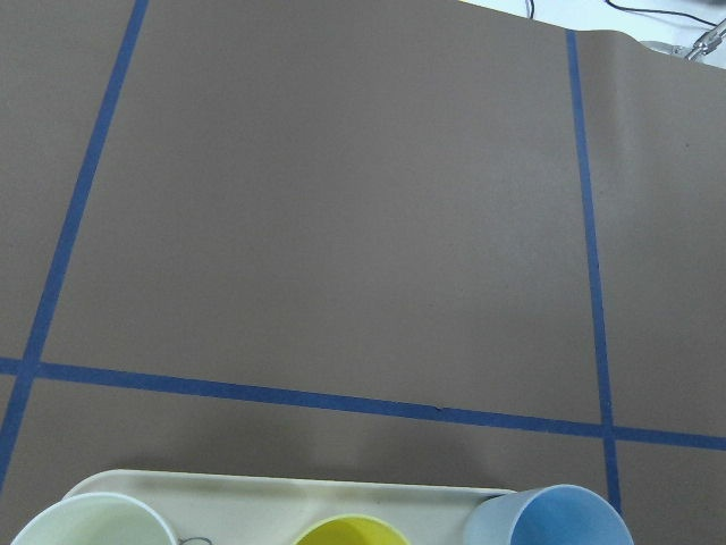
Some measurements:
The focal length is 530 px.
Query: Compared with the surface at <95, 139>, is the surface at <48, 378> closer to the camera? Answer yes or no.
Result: Yes.
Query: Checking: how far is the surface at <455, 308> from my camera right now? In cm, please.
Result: 40.2 centimeters.
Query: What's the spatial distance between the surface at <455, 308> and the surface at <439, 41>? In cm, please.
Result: 26.0 centimeters.
